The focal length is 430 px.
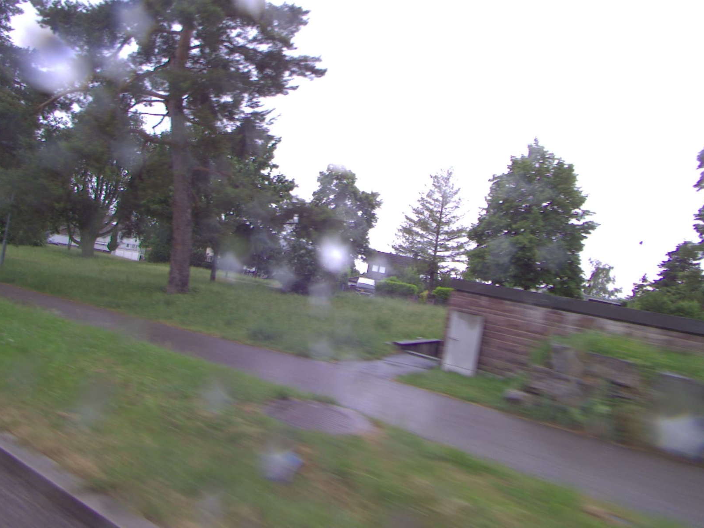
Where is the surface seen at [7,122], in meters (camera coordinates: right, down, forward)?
(-10.23, -4.04, 12.68)

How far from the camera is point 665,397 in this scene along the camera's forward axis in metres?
5.09

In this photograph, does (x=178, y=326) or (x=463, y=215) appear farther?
(x=463, y=215)

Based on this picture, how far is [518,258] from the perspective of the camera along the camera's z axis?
23665 mm

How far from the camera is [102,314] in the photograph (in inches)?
380

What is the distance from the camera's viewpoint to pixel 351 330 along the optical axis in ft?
35.8

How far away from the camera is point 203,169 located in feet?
50.6

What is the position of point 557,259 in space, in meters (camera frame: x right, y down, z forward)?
(10.73, -0.22, 23.13)

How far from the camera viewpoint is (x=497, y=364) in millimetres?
8173

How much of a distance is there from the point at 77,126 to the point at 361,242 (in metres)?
22.2

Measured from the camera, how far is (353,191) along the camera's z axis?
3058 cm

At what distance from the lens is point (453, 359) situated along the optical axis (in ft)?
27.2

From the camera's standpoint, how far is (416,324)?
1582 cm

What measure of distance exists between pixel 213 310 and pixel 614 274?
6229cm

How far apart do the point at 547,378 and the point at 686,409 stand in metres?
1.44

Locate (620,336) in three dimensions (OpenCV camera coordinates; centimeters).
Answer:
(398, 105, 655)

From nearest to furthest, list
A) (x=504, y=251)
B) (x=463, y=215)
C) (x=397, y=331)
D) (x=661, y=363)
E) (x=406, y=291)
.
(x=661, y=363) < (x=397, y=331) < (x=504, y=251) < (x=406, y=291) < (x=463, y=215)

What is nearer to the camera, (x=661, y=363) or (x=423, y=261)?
(x=661, y=363)

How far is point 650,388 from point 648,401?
185mm

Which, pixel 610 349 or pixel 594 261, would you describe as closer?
pixel 610 349

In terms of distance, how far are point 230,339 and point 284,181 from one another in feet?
62.0

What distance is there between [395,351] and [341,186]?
22.1 metres

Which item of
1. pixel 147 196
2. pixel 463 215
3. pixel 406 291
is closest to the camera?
pixel 147 196
